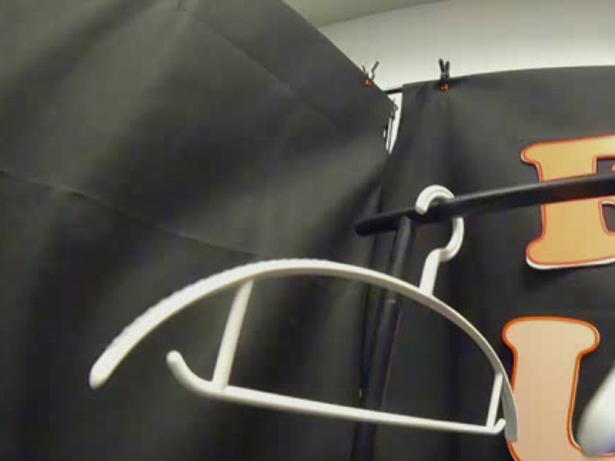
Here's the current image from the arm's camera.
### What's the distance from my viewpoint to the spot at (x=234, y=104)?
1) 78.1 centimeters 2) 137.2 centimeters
1) 78.1 centimeters

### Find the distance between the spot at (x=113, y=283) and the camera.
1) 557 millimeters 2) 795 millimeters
1) 557 millimeters

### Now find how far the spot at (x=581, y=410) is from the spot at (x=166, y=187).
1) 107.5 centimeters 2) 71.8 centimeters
2) 71.8 centimeters

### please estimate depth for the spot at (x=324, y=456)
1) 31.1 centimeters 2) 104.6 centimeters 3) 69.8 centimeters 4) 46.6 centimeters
3) 69.8 centimeters

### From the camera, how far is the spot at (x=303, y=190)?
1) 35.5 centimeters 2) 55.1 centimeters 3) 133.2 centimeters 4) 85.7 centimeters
4) 85.7 centimeters

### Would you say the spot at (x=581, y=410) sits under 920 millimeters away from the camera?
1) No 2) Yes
2) Yes

